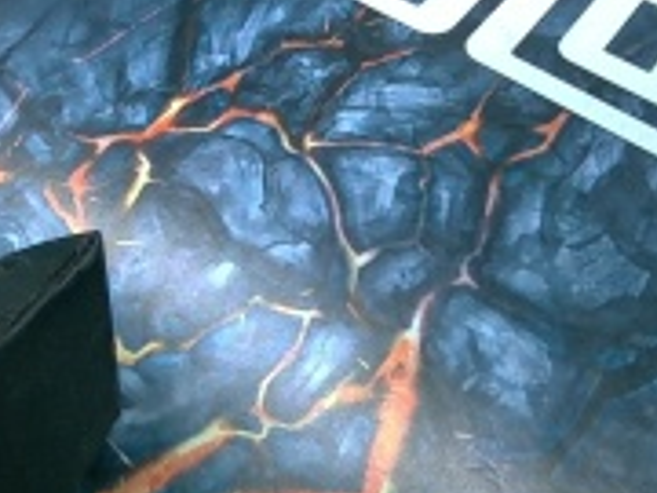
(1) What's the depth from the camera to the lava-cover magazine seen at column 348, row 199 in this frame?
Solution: Close to 11.4 cm.
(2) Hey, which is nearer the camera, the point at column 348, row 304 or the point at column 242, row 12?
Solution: The point at column 348, row 304 is closer to the camera.
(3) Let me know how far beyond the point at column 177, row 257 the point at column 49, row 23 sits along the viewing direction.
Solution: Approximately 2.4 cm.
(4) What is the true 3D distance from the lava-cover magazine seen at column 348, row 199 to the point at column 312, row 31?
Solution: 3.4 cm
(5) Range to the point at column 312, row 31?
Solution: That's 13.2 cm.
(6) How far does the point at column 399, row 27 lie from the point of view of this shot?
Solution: About 13.1 cm from the camera.
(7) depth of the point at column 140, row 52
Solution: Around 13.1 cm.
